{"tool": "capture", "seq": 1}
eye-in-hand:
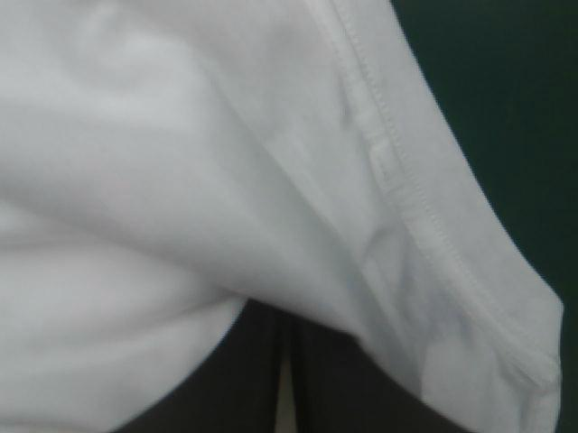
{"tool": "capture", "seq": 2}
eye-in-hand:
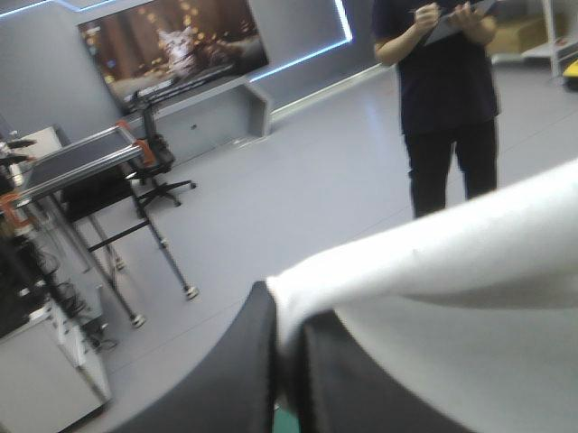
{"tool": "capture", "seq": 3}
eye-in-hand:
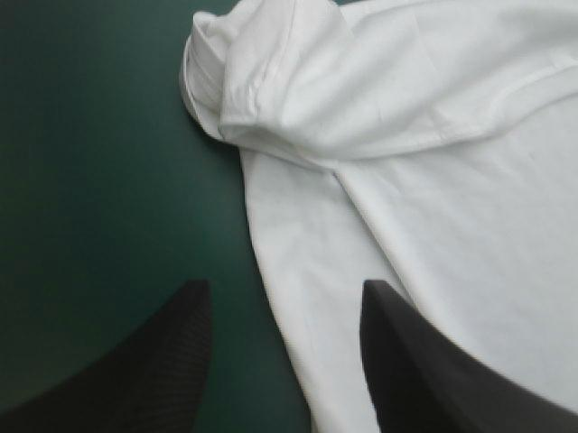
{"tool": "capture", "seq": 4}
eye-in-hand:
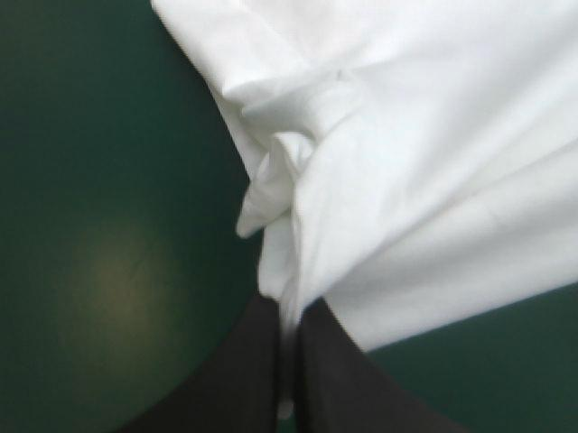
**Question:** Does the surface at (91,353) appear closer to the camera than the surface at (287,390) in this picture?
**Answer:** no

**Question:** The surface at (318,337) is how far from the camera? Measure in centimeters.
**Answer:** ~8.6 centimeters

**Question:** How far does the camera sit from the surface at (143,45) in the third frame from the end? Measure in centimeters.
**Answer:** ~438.3 centimeters

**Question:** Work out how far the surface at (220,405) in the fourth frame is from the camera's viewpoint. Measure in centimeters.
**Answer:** ~6.4 centimeters

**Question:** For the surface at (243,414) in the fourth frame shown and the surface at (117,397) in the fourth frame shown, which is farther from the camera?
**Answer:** the surface at (117,397) in the fourth frame shown

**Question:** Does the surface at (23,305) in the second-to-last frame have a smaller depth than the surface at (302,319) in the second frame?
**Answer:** no

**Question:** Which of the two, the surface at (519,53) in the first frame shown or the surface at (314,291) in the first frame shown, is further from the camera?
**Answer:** the surface at (519,53) in the first frame shown

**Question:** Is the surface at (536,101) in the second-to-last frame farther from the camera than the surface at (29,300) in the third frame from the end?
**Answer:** no

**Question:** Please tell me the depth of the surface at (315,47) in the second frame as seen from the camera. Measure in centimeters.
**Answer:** ~517.0 centimeters

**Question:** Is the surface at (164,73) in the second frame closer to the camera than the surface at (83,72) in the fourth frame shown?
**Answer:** no

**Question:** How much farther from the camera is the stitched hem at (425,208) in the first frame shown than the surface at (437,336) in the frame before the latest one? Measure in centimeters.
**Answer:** 5.0 centimeters

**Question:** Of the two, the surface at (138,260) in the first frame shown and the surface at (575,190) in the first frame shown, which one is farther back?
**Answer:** the surface at (575,190) in the first frame shown

